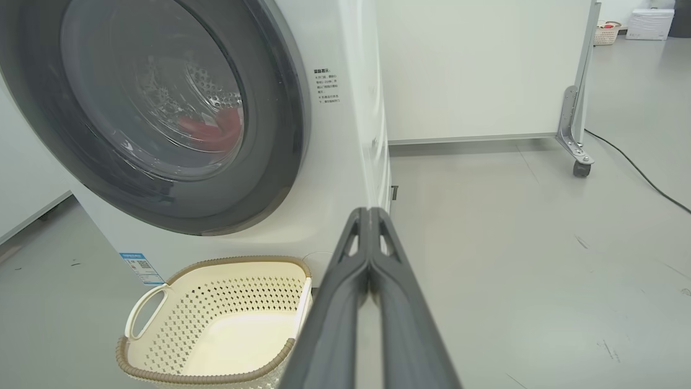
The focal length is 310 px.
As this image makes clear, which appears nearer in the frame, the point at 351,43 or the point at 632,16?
the point at 351,43

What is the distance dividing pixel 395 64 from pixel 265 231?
0.679 m

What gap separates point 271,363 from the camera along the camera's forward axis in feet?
1.353

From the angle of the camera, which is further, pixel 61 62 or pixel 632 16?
pixel 632 16

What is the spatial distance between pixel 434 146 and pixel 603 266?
0.714 metres

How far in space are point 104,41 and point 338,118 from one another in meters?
0.377

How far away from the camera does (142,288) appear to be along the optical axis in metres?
0.767

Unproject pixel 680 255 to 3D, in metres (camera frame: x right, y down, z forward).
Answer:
(0.742, 0.134, 0.610)

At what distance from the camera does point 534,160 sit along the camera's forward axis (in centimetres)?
101.9

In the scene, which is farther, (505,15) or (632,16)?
(632,16)

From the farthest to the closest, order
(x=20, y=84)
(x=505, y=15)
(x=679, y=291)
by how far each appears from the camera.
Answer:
(x=505, y=15) > (x=679, y=291) > (x=20, y=84)

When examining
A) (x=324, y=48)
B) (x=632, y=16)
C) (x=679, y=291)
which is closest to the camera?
(x=324, y=48)

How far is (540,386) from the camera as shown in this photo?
17.64 inches

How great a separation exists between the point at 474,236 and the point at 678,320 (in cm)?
40.7

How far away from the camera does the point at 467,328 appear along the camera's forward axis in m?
0.551

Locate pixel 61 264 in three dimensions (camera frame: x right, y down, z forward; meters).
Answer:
(-0.858, 0.211, 0.904)

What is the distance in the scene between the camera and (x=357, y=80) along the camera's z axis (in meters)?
0.426

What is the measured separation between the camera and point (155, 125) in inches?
23.21

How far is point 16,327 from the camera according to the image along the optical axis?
708 mm

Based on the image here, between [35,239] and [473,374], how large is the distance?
142.0 cm

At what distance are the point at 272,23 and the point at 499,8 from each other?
0.748m

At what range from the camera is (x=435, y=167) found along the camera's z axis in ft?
3.499

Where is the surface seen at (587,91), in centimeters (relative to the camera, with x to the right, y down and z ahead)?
(75.0, -32.1, 91.6)
